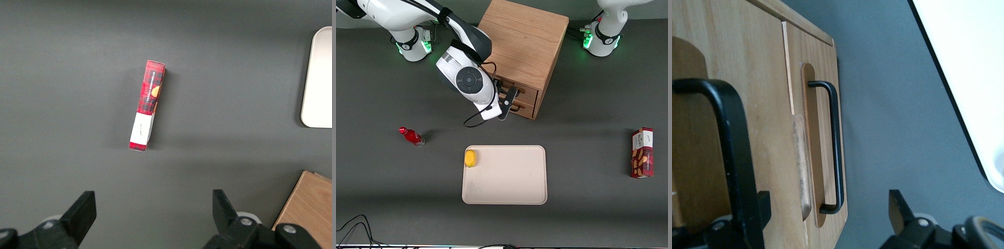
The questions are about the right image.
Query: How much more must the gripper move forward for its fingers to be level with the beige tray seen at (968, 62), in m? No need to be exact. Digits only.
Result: 0.16
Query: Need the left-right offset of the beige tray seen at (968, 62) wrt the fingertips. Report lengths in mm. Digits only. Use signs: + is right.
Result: 198
